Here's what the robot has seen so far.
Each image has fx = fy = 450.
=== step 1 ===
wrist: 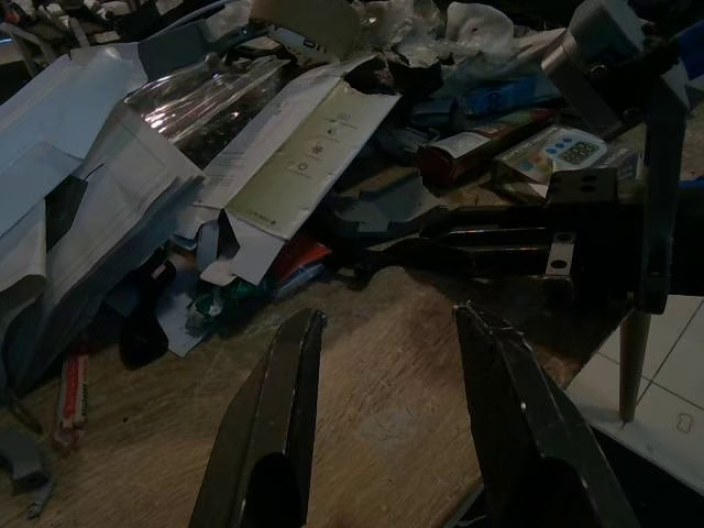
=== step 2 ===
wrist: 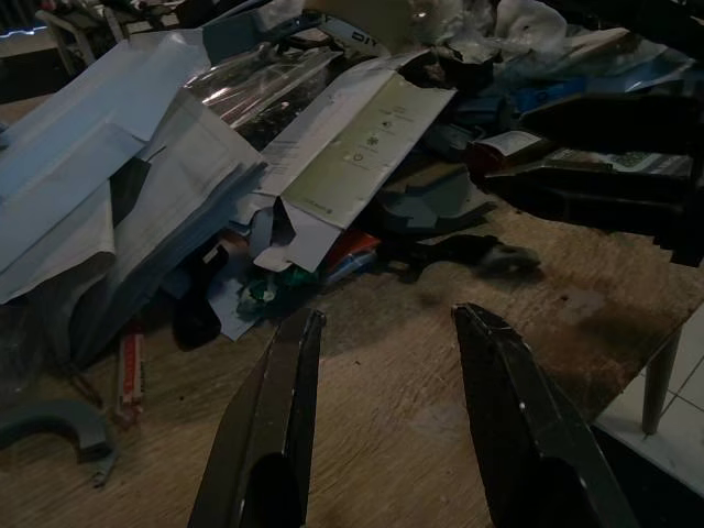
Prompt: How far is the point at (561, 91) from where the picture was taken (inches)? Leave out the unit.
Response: 15.3

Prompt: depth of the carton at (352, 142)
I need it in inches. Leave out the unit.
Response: 10.6

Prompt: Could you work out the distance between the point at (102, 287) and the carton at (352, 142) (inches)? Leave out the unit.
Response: 6.0

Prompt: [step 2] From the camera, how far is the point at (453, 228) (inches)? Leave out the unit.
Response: 11.6

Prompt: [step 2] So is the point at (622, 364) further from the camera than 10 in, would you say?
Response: No.

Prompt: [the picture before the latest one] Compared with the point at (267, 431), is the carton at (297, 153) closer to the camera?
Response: No.

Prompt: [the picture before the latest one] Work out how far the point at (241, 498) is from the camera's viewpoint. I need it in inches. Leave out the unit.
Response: 2.4

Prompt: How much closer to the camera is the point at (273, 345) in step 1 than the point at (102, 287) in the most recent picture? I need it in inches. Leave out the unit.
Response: 4.7

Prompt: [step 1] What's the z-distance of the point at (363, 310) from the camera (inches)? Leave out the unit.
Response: 9.8

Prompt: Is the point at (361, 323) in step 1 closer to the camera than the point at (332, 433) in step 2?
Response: No.

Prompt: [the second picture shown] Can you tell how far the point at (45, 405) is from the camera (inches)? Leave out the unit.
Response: 7.9

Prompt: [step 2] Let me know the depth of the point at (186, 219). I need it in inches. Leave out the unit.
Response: 8.3

